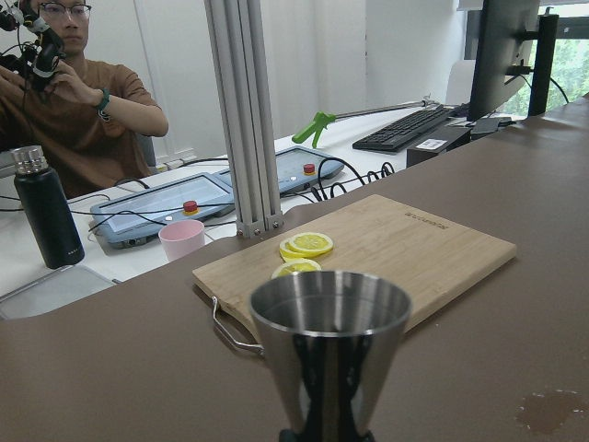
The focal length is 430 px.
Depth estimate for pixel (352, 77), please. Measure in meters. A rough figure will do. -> about 2.52 meters
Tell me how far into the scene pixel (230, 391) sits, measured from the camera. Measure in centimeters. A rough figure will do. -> about 38 centimeters
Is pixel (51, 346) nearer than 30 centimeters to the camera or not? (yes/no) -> no
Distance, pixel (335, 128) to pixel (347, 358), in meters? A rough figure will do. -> about 1.47 meters
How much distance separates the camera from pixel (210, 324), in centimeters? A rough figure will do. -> about 47 centimeters
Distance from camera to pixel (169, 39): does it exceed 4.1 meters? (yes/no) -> no
